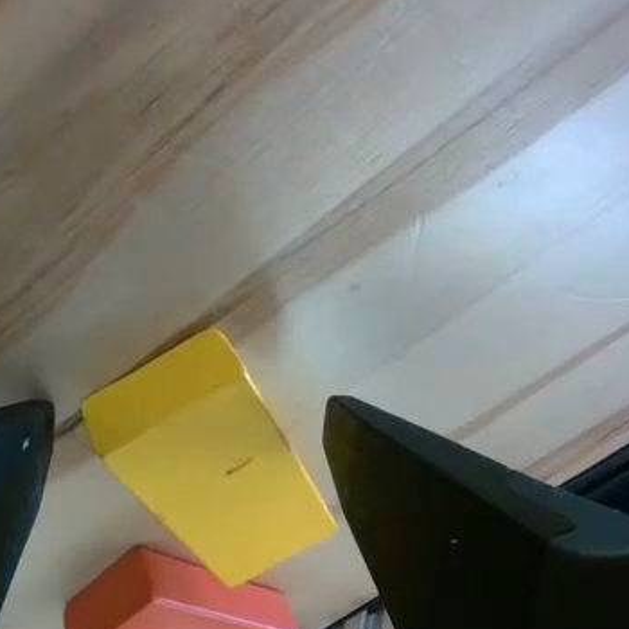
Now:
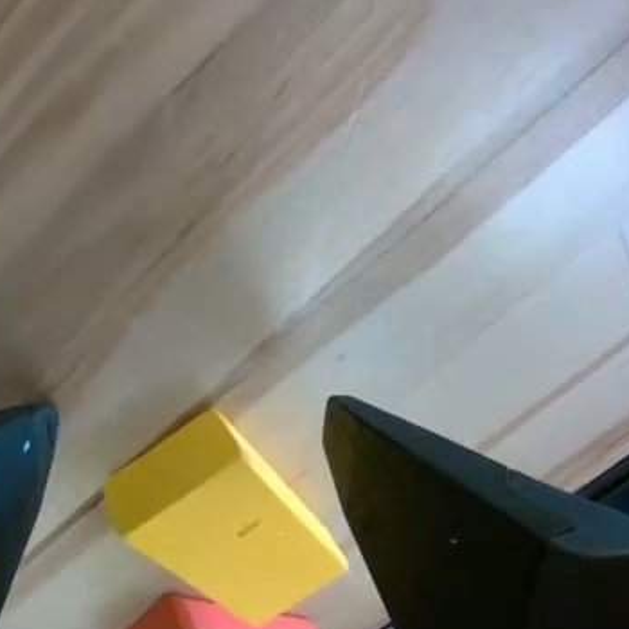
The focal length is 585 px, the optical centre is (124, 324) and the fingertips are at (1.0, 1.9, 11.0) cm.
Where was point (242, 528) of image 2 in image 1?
[231, 465]
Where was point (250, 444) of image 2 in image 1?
[248, 373]
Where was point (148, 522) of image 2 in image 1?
[131, 442]
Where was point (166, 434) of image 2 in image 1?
[157, 352]
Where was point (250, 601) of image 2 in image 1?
[232, 556]
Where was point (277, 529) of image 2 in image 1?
[270, 469]
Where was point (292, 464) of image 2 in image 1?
[287, 409]
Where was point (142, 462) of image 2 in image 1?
[127, 383]
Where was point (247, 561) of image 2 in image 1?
[234, 505]
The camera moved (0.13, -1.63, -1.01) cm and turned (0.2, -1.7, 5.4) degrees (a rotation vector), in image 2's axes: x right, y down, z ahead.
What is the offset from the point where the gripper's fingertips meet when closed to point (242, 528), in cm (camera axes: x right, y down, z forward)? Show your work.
Same point in image 1: (231, 465)
Lens distortion: small
Without the rotation = (231, 465) rotated by (-0.2, 1.7, -5.4) degrees = (262, 456)
Disparity in y = 456 - 528 = -72 px
Pixels from centre = 456 - 324 = 132 px
Depth = (focal length * move down - pixels from centre * move ahead) / disparity = (585 * (-1.63) - 132 * (-1.01)) / (-72) = (-953.55 - (-133.32)) / (-72) = -820.23 / (-72) = 11.4 cm
Right of the camera = (x - centre x) * depth / focal length = (242 - 124) * 11.4 / 585 = 2.3 cm
Down from the camera = (y - centre y) * depth / focal length = (528 - 324) * 11.4 / 585 = 4.0 cm
Offset = (right, down, depth) - fingertips = (2.3, 4.0, 11.4) - (1.0, 1.9, 11.0) = (1.3, 2.1, 0.4) cm
Between the fingers? no
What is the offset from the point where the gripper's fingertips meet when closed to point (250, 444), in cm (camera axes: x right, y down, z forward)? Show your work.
Same point in image 1: (248, 373)
Lens distortion: small
Without the rotation = (248, 373) rotated by (-0.2, 1.7, -5.4) degrees = (270, 363)
Disparity in y = 363 - 444 = -81 px
Pixels from centre = 363 - 324 = 39 px
Depth = (focal length * move down - pixels from centre * move ahead) / disparity = (585 * (-1.63) - 39 * (-1.01)) / (-81) = (-953.55 - (-39.39)) / (-81) = -914.16 / (-81) = 11.3 cm
Right of the camera = (x - centre x) * depth / focal length = (250 - 124) * 11.3 / 585 = 2.4 cm
Down from the camera = (y - centre y) * depth / focal length = (444 - 324) * 11.3 / 585 = 2.3 cm
Offset = (right, down, depth) - fingertips = (2.4, 2.3, 11.3) - (1.0, 1.9, 11.0) = (1.4, 0.4, 0.3) cm
Between the fingers? yes
